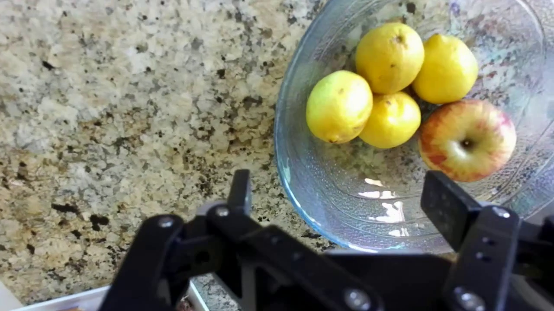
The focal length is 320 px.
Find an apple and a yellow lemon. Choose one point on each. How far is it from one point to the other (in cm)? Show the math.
Apple: at (466, 143), depth ≈ 29.8 cm
Yellow lemon: at (393, 123), depth ≈ 29.1 cm
Gap in the image plane ≈ 7.3 cm
Depth gap = 29.8 − 29.1 = 0.7 cm
Straight-line distance = √(gap in the image plane² + depth gap²) = √(7.3² + 0.7²) = 7.3 cm
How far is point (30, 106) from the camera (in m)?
0.332
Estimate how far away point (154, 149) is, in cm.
36.5
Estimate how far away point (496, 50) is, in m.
0.332
